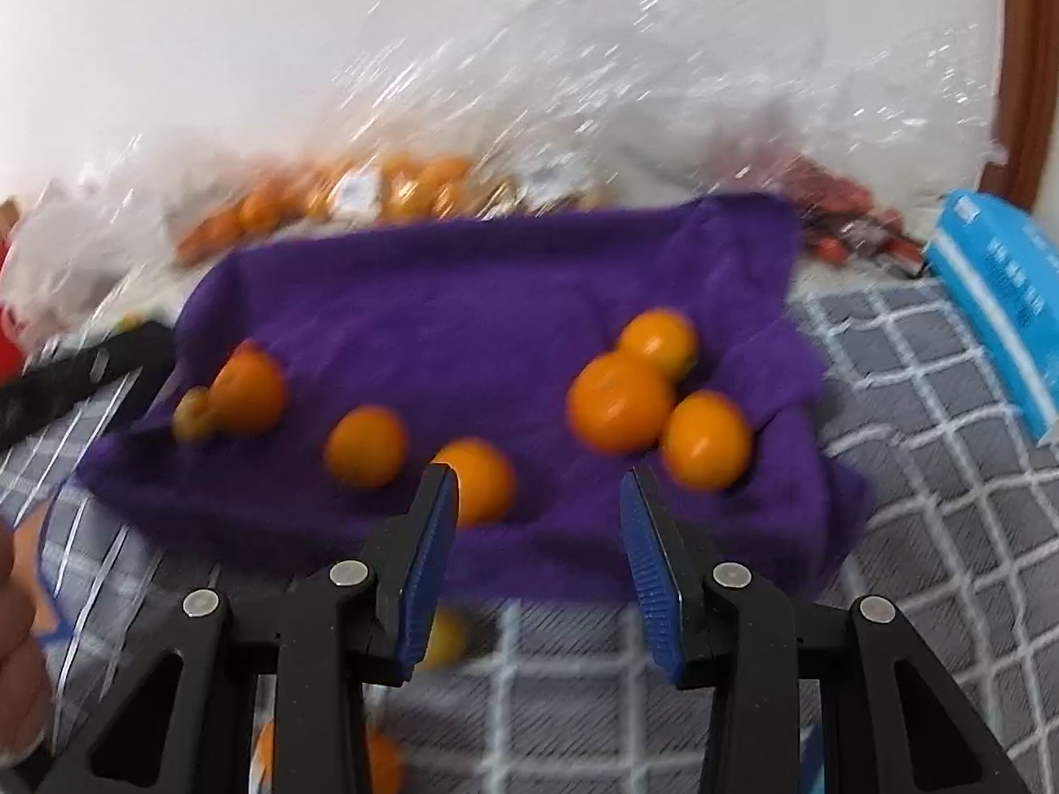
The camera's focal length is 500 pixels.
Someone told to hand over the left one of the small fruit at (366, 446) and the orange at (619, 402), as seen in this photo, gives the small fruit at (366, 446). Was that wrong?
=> no
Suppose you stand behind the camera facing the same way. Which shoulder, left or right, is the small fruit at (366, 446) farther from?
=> right
